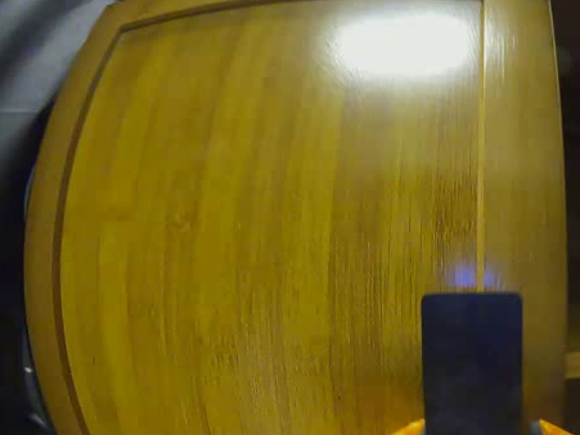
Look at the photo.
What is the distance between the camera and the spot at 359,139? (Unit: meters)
roughly 0.150 m
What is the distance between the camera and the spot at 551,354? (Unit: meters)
roughly 0.113 m
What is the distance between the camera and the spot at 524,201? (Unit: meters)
roughly 0.125 m
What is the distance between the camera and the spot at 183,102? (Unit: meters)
roughly 0.180 m
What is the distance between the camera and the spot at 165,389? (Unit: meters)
roughly 0.162 m
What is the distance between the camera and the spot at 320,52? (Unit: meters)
roughly 0.162 m
